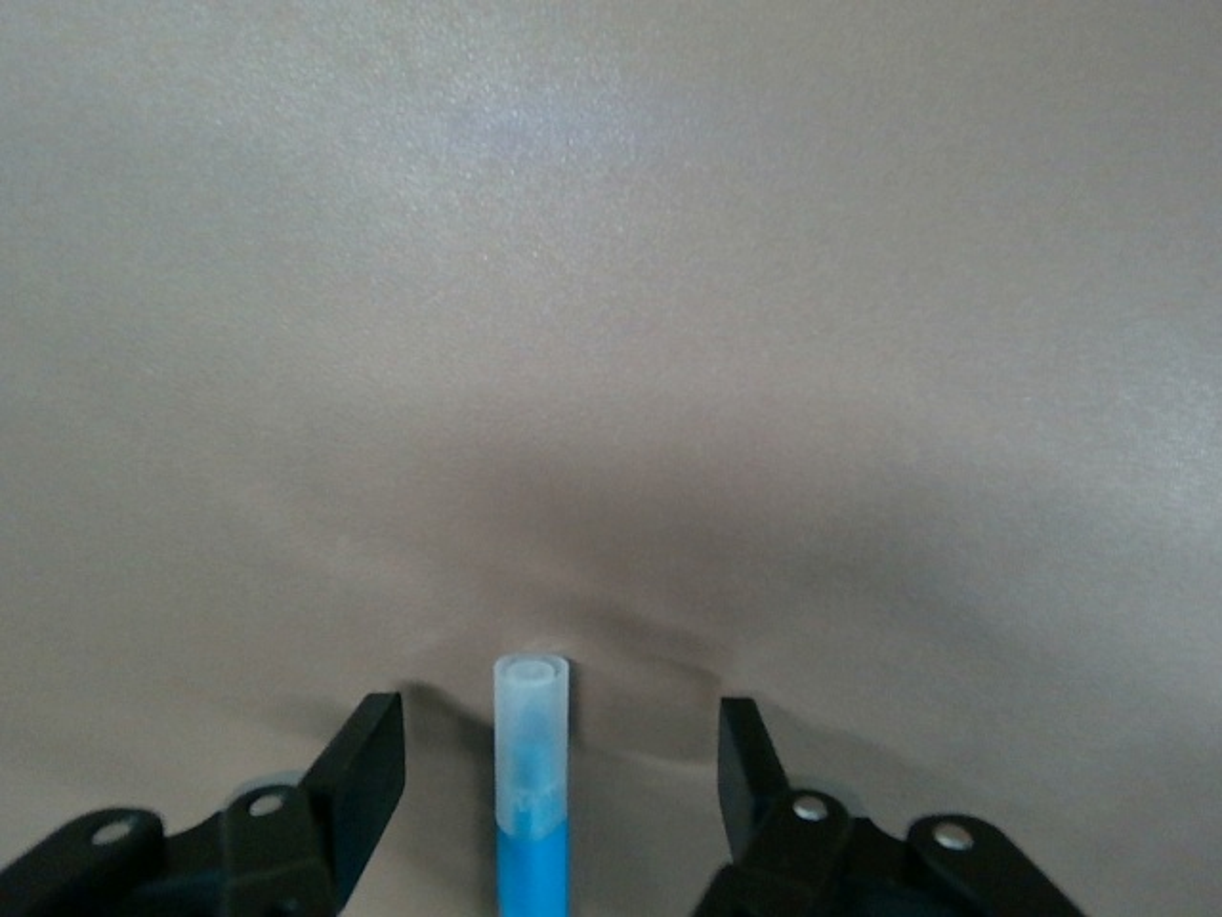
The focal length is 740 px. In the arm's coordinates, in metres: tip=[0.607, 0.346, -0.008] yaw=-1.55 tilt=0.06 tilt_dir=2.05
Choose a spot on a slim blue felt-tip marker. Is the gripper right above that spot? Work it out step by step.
Slim blue felt-tip marker: at (533, 860)
Spot straight below the gripper: (566, 730)
Gap right in the image ~ -0.005 m
Gap up in the image ~ -0.021 m
Image right, in the arm's axes = (cos(yaw), sin(yaw)) = (cos(-1.55), sin(-1.55)) = (0.021, -1.000)
Image up, in the arm's axes = (-sin(yaw), cos(yaw)) = (1.000, 0.021)
Move = gap right * image right + gap up * image up = -0.005 * (0.021, -1.000) + (-0.021) * (1.000, 0.021) = (-0.021, 0.005) m
New position = tip + move = (0.607, 0.346) + (-0.021, 0.005) = (0.586, 0.351) m
Distance to move = sqrt((-0.021)**2 + 0.005**2) = 0.022 m
Lined up (within 0.02 m)? 0.022 >= 0.02, so no
